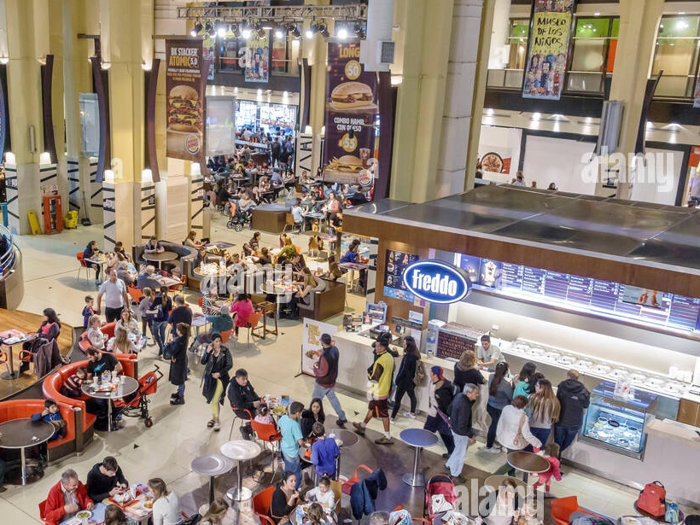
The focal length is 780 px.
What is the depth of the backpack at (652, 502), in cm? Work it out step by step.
Edges: (655, 480), (655, 519)
True size ≈ 37.4 cm
Size in pixels = 519 - 480 = 39 px
Distance = focal length · true size / size in pixels = 780 · 37.4 / 39 = 748.0 cm
